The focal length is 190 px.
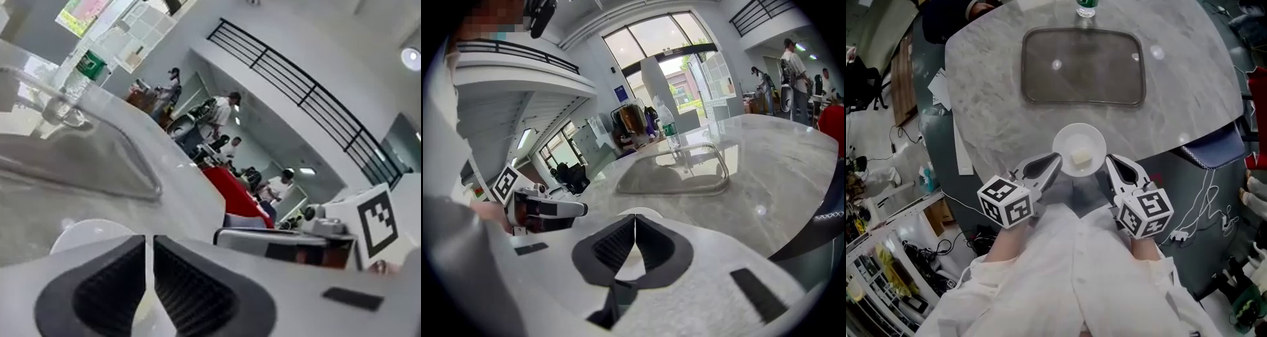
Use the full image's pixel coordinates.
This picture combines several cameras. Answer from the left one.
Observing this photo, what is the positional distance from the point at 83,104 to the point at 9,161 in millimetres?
330

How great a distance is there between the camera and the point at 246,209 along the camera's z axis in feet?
5.640

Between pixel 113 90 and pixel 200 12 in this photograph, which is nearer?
pixel 113 90

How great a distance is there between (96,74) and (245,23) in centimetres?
589.5

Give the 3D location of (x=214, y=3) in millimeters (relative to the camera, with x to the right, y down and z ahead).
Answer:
(373, -4138, 3945)

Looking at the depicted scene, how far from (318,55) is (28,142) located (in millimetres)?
5952

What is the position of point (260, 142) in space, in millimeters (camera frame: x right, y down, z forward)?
(1795, -889, 6985)

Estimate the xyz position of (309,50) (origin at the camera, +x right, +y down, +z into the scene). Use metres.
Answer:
(2.746, -2.867, 4.455)

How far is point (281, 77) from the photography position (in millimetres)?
4634

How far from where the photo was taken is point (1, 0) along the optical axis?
0.800m

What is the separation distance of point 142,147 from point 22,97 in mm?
357

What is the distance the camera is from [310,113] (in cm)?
457.9

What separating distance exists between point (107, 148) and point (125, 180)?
87 millimetres

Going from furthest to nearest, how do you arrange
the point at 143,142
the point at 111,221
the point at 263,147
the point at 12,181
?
the point at 263,147, the point at 143,142, the point at 111,221, the point at 12,181

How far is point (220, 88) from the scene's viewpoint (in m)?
6.005

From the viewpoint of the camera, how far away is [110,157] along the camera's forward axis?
0.337 metres

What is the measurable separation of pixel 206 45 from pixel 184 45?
0.682 m

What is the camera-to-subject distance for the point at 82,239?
0.163 metres

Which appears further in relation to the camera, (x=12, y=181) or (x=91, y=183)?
(x=91, y=183)

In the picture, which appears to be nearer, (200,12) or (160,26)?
(160,26)

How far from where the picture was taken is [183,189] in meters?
0.570

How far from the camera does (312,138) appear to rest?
4.427m

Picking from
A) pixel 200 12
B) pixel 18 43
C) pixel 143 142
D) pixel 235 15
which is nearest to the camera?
pixel 143 142
